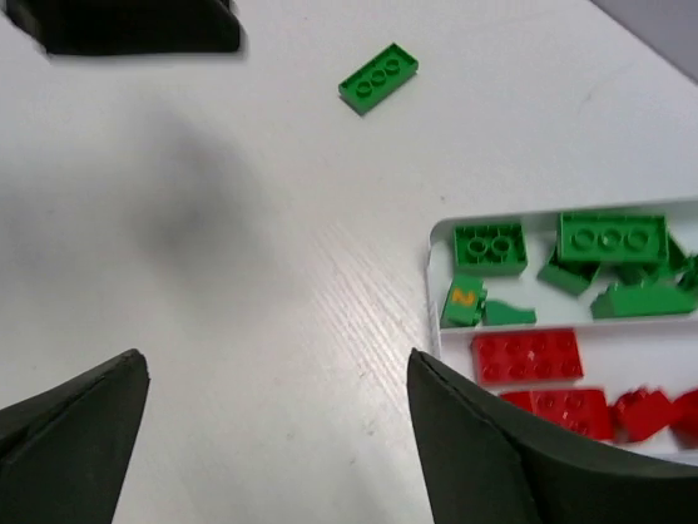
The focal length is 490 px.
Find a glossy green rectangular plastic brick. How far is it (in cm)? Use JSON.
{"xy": [392, 68], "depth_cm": 42.3}
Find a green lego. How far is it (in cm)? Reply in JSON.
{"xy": [488, 250], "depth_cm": 35.0}
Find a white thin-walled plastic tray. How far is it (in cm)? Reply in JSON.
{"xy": [645, 351], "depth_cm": 32.4}
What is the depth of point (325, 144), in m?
0.418
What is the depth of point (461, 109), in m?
0.407
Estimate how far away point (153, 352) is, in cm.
38.7
